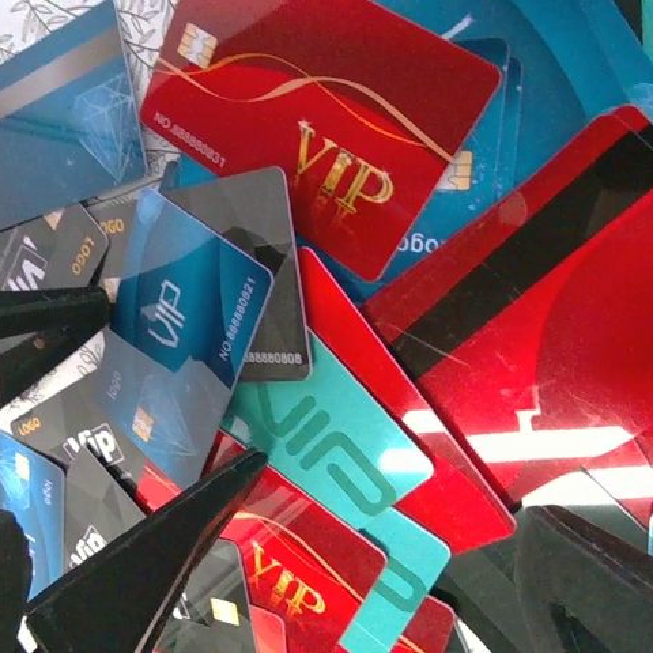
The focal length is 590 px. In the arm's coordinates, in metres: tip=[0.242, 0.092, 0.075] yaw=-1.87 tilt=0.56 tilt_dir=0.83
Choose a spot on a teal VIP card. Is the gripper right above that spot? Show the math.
Teal VIP card: pixel (313, 421)
Going straight down, the gripper lands at: (400, 423)
Offset right in the picture ≈ -0.024 m
Offset up in the picture ≈ -0.004 m
Picture right, in the arm's axes = (cos(yaw), sin(yaw)) = (cos(-1.87), sin(-1.87)) = (-0.295, -0.956)
Picture up, in the arm's axes = (-sin(yaw), cos(yaw)) = (0.956, -0.295)
Move = offset right · picture right + offset up · picture up = -0.024 · (-0.295, -0.956) + (-0.004) · (0.956, -0.295) = (0.003, 0.024) m
Target = tip + move = (0.242, 0.092) + (0.003, 0.024) = (0.245, 0.116) m
Distance to move = √(0.003² + 0.024²) = 0.024 m
Lined up (within 0.02 m)? 0.024 ≥ 0.02, so no
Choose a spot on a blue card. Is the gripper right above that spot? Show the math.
Blue card: pixel (49, 119)
Going straight down, the gripper lands at: (400, 423)
Offset right in the picture ≈ -0.123 m
Offset up in the picture ≈ 0.083 m
Picture right, in the arm's axes = (cos(yaw), sin(yaw)) = (cos(-1.87), sin(-1.87)) = (-0.295, -0.956)
Picture up, in the arm's axes = (-sin(yaw), cos(yaw)) = (0.956, -0.295)
Move = offset right · picture right + offset up · picture up = -0.123 · (-0.295, -0.956) + 0.083 · (0.956, -0.295) = (0.116, 0.093) m
Target = tip + move = (0.242, 0.092) + (0.116, 0.093) = (0.358, 0.185) m
Distance to move = √(0.116² + 0.093²) = 0.149 m
Lined up (within 0.02 m)? 0.149 ≥ 0.02, so no
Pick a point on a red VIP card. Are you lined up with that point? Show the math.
Red VIP card: pixel (294, 87)
Going straight down, the gripper lands at: (400, 423)
Offset right in the picture ≈ -0.028 m
Offset up in the picture ≈ 0.081 m
Picture right, in the arm's axes = (cos(yaw), sin(yaw)) = (cos(-1.87), sin(-1.87)) = (-0.295, -0.956)
Picture up, in the arm's axes = (-sin(yaw), cos(yaw)) = (0.956, -0.295)
Move = offset right · picture right + offset up · picture up = -0.028 · (-0.295, -0.956) + 0.081 · (0.956, -0.295) = (0.086, 0.003) m
Target = tip + move = (0.242, 0.092) + (0.086, 0.003) = (0.328, 0.095) m
Distance to move = √(0.086² + 0.003²) = 0.086 m
Lined up (within 0.02 m)? 0.086 ≥ 0.02, so no
